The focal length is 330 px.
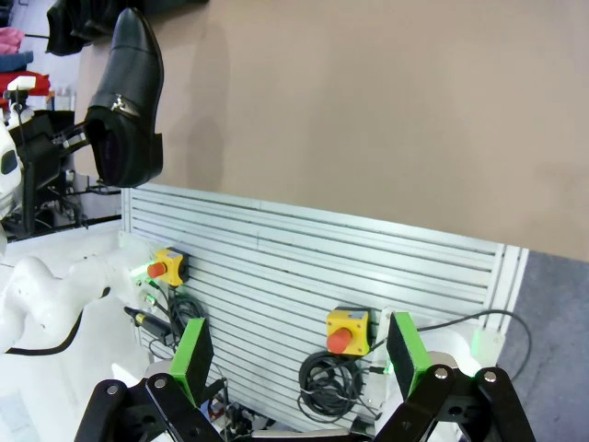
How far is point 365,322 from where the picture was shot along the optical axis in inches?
22.99

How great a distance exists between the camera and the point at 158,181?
2.135 feet

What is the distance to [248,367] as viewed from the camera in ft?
2.698

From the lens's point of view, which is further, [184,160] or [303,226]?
[303,226]

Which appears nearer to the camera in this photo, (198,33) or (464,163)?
(464,163)

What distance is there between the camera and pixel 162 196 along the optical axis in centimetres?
85.7

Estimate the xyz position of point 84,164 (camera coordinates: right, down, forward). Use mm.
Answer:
(-594, -180, 802)

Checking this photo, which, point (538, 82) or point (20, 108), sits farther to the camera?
point (538, 82)

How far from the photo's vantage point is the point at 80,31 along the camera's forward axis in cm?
50.8

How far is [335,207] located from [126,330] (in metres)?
1.075

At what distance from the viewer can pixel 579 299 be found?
0.957 m

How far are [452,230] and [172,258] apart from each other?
0.657 m

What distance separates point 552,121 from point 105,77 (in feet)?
1.954

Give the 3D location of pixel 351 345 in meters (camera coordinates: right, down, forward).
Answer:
(0.104, 0.217, 0.585)

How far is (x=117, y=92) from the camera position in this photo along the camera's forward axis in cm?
37.6

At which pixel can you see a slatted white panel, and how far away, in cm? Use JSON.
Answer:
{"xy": [304, 276], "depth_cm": 68.6}

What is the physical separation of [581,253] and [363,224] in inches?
14.89

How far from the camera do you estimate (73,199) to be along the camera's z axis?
2664 mm
